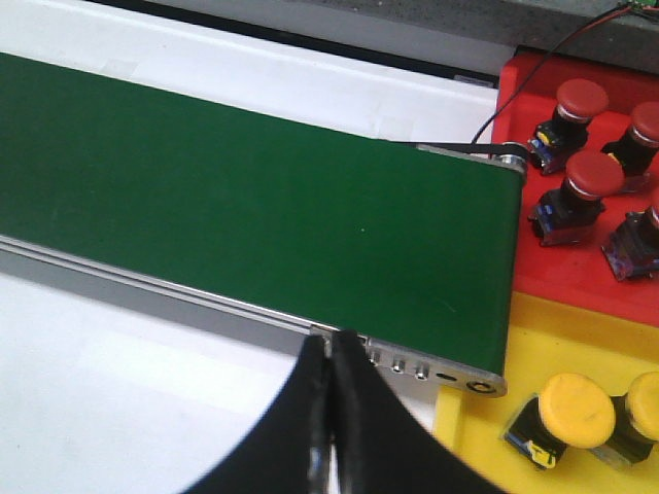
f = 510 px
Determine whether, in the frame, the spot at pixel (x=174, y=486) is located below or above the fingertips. In the frame, the spot at pixel (x=174, y=486) is below the fingertips.
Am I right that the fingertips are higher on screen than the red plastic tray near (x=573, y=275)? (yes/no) No.
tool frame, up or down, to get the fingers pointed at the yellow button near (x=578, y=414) It's down in the gripper's frame.
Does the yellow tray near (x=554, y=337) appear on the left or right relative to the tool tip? right
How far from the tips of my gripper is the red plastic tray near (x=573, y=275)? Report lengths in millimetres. About 331 mm.
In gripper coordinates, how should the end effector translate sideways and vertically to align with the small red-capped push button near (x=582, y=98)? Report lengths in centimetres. Move 18.9 cm right and 3.2 cm up.
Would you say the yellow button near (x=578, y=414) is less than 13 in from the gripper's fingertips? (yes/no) Yes.
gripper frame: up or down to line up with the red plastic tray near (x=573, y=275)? Move down.
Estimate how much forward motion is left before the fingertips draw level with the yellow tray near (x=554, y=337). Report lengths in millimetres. Roughly 219 mm ahead of the tips.
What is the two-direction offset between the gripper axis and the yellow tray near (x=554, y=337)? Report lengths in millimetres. The gripper should go 158 mm right and 125 mm down.
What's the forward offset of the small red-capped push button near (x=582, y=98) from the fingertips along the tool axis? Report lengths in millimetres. Approximately 303 mm.
